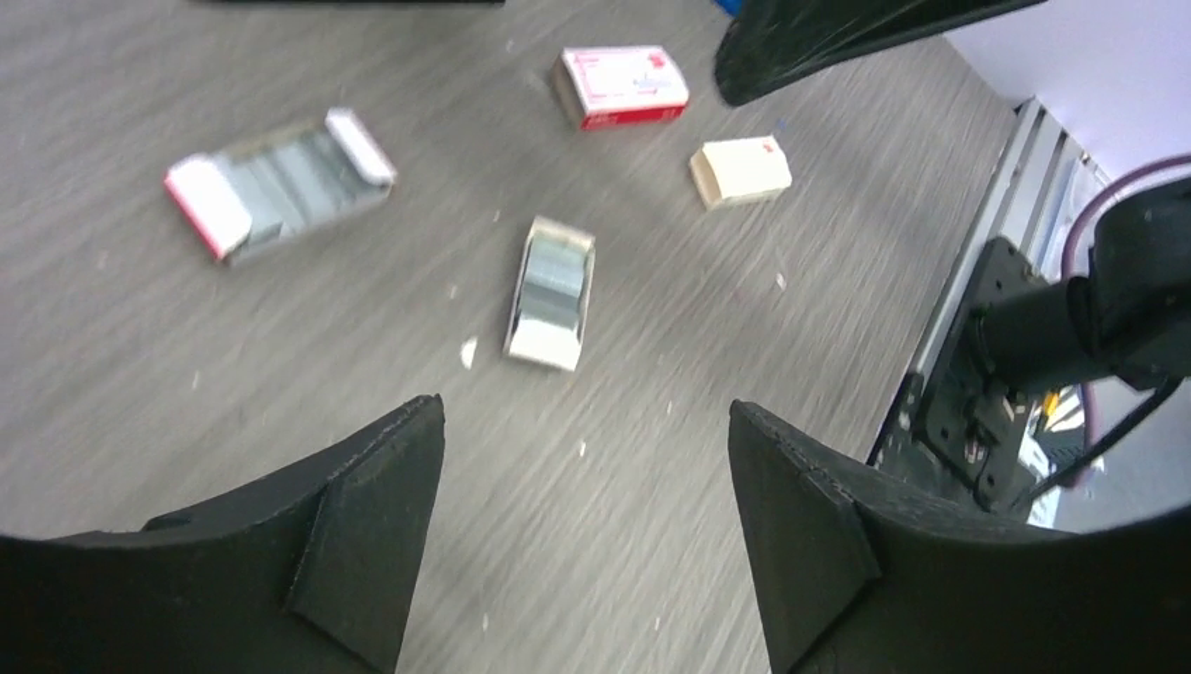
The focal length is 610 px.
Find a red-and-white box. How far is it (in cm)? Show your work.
Location: (618, 83)
Edge pixels: (620, 46), (622, 124)
Apparent size = √((622 - 620)² + (124 - 46)²) = 78 px
Physical size ≈ 4.3 cm
Depth = focal length × physical size / apparent size = 610 × 4.3 / 78 = 33.6 cm
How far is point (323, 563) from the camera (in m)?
0.084
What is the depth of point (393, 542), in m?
0.113
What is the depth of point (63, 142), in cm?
21.5
